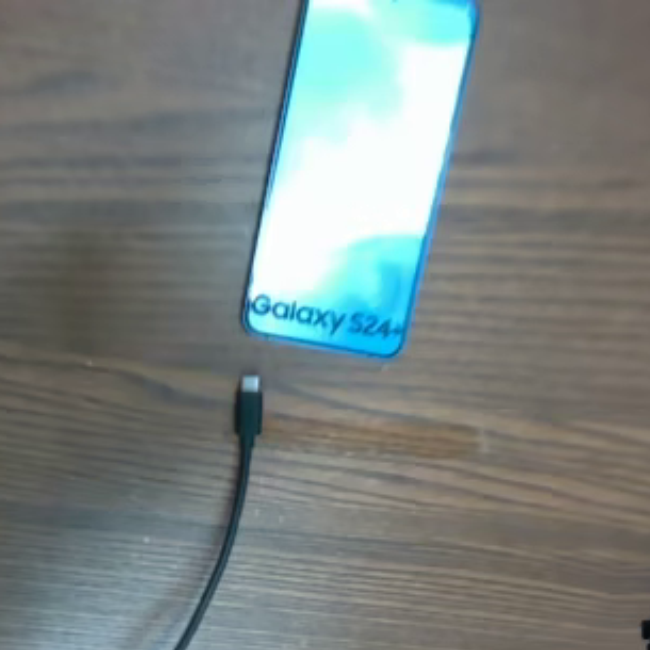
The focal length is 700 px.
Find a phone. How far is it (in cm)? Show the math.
Pixel: (380, 50)
Opposite edges: (275, 150), (443, 184)
Size in the image = sqrt((443 - 275)**2 + (184 - 150)**2) = 171 px
True size ~ 7.5 cm
Distance from the camera = focal length * true size / size in the image = 700 * 7.5 / 171 = 30.7 cm
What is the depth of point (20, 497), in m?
0.317
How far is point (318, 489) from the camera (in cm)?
33.7
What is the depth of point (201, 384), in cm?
31.8
